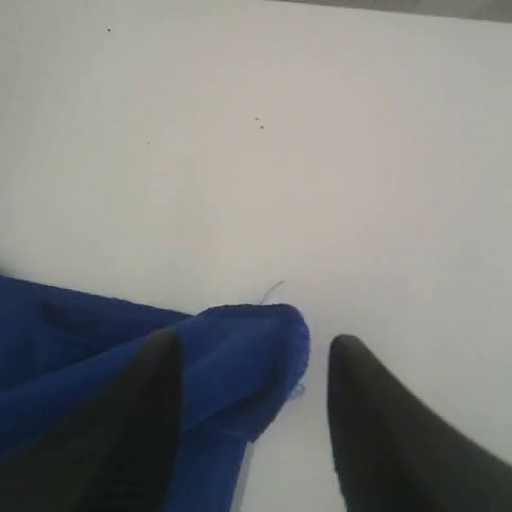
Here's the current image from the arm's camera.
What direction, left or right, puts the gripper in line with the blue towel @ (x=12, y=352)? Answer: Left.
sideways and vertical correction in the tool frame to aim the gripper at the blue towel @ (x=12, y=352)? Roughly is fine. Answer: Left: 11 centimeters, then down: 7 centimeters.
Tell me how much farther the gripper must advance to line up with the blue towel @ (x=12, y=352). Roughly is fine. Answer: 11 centimeters.
